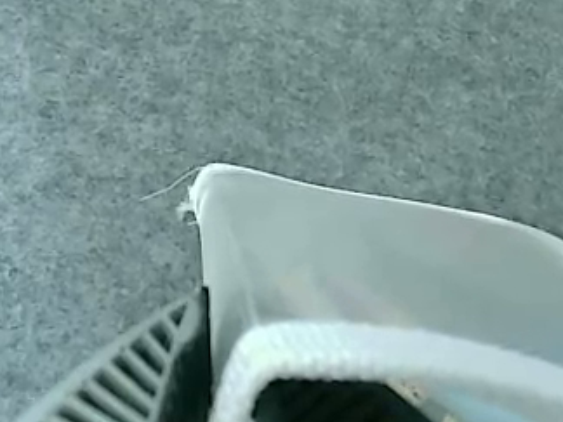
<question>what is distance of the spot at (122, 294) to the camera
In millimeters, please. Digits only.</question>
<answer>302</answer>
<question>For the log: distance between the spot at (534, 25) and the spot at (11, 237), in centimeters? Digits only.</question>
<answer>26.6</answer>
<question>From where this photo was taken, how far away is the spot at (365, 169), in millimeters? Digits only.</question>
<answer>343</answer>
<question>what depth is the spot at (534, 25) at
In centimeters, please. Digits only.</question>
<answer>39.1</answer>
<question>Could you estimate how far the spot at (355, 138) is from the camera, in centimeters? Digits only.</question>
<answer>34.8</answer>
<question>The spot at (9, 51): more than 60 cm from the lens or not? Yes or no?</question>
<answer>no</answer>
